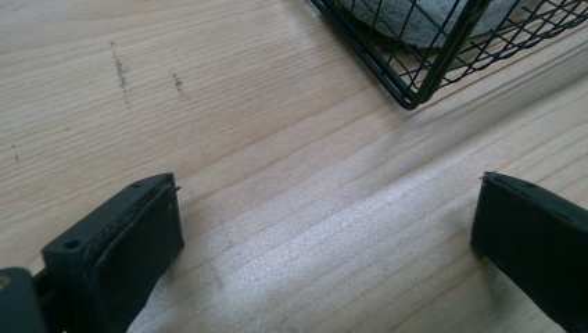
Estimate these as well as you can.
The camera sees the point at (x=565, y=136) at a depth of 11cm.
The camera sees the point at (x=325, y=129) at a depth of 12cm.
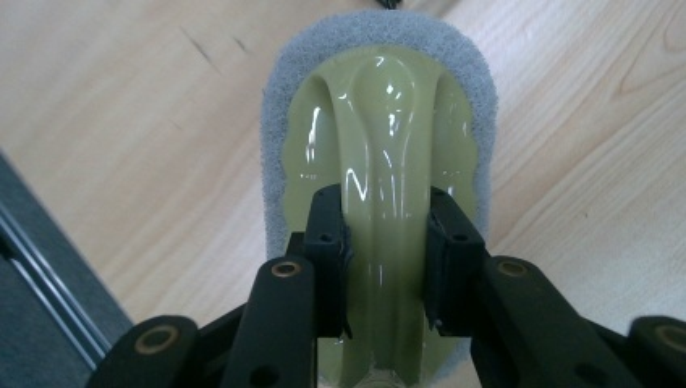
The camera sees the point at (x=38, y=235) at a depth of 23cm.
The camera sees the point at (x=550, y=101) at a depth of 18cm.
